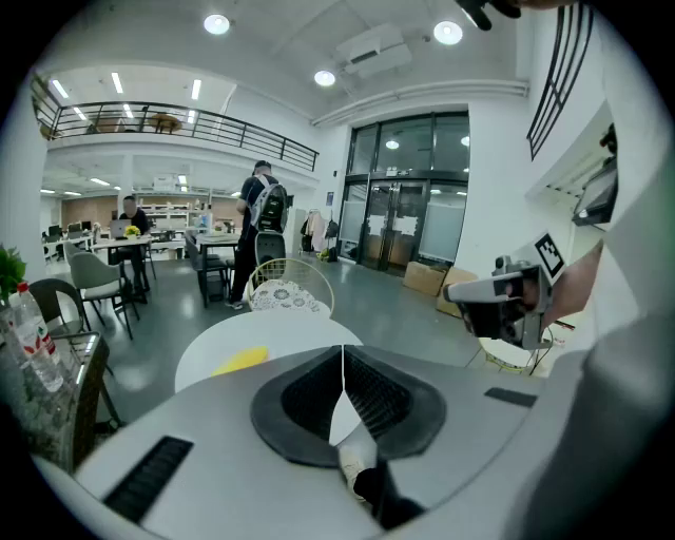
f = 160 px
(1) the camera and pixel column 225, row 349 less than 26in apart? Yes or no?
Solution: yes
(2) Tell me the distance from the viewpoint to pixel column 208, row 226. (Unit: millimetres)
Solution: about 3377mm
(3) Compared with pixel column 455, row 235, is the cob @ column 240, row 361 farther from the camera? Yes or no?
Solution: no
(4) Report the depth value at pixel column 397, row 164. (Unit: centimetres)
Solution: about 388.0cm
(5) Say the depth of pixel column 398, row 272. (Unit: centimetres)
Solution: about 410.6cm
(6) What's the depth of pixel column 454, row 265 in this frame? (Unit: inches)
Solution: about 121.7in
